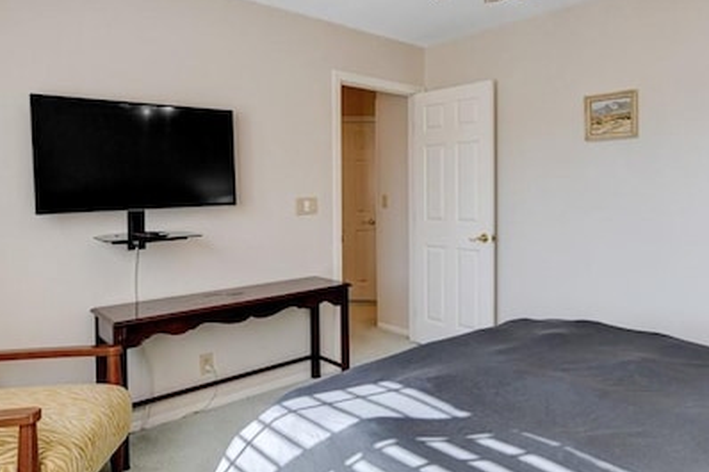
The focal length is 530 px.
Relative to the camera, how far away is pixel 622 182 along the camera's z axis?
296 centimetres

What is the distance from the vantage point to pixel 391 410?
54.8 inches

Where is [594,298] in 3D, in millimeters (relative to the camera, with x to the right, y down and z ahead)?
(1509, 393, 3153)

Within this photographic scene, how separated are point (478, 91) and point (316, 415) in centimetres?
288

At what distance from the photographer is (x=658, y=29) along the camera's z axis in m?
2.73

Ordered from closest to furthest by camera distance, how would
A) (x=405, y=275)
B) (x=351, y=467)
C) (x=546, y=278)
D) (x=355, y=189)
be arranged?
1. (x=351, y=467)
2. (x=546, y=278)
3. (x=405, y=275)
4. (x=355, y=189)

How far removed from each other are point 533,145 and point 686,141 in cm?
99

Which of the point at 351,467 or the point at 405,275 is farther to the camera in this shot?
the point at 405,275

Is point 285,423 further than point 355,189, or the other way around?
point 355,189

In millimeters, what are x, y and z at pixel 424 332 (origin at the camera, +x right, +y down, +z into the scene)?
(582, 767, 4238)

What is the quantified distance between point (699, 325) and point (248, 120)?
286 cm

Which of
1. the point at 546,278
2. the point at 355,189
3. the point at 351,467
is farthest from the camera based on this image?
the point at 355,189

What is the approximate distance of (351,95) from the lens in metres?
5.85

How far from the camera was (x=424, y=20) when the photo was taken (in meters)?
3.52

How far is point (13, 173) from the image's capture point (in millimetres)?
2629

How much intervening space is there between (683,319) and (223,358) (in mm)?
2674

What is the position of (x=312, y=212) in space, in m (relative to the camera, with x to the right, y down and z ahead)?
(-0.26, -0.16, 3.62)

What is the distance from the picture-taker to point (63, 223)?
278 centimetres

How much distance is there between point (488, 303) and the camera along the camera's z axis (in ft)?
12.1

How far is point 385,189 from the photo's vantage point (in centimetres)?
483

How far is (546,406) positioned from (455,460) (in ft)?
1.23

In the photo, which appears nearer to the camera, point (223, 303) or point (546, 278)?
point (223, 303)

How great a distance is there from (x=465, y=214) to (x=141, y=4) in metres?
2.40
